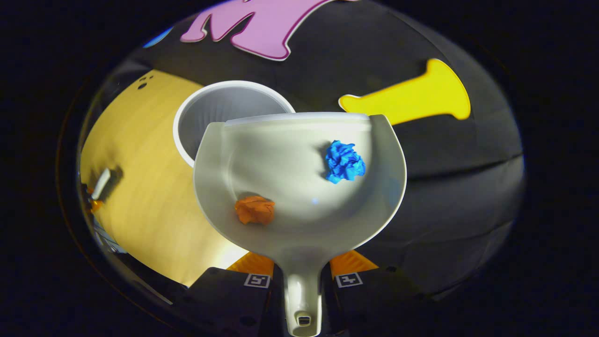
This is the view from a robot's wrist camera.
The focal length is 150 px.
whats closer to the camera the surface at (x=398, y=99) or the dustpan at pixel (x=299, y=187)
dustpan at pixel (x=299, y=187)
Does the bin at pixel (x=220, y=110) appear closer to the camera than the surface at (x=212, y=248) in this picture? Answer yes or no.
yes
the surface at (x=323, y=269) or the surface at (x=264, y=96) nearer to camera
surface at (x=323, y=269)
How far is the bin at pixel (x=220, y=110) from the dustpan at pixel (x=299, y=187)? [centimeters]
27
